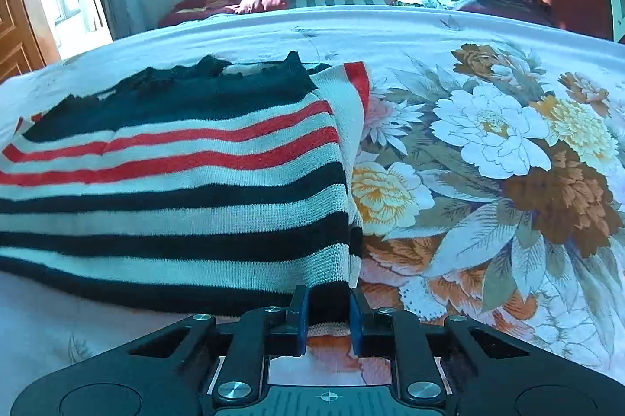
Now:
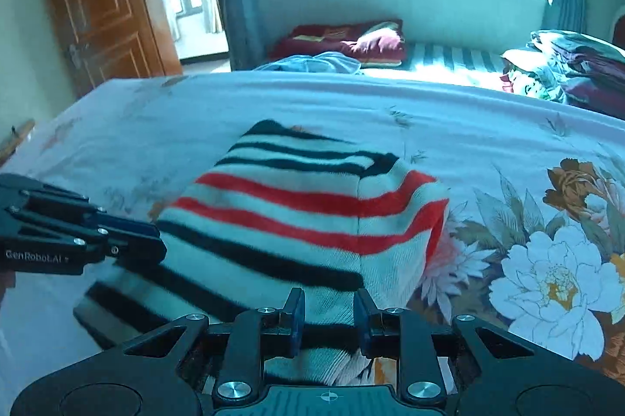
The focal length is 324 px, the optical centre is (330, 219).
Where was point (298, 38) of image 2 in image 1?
[181, 12]
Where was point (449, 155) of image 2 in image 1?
[359, 50]
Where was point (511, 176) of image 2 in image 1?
[420, 57]
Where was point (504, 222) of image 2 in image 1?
[424, 86]
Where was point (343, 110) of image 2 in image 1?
[251, 36]
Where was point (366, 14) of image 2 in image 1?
out of view
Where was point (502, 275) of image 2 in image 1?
[438, 118]
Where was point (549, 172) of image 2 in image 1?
[453, 52]
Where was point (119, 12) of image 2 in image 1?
[2, 25]
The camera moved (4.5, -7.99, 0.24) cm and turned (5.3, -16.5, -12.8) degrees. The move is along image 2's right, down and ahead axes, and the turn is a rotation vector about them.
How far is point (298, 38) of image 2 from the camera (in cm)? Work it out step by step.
In image 1: (181, 12)
Lens distortion: too large to triangulate
Depth ≈ 142.2 cm
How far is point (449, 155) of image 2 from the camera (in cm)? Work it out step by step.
In image 1: (359, 50)
Lens distortion: too large to triangulate
Depth ≈ 34.4 cm
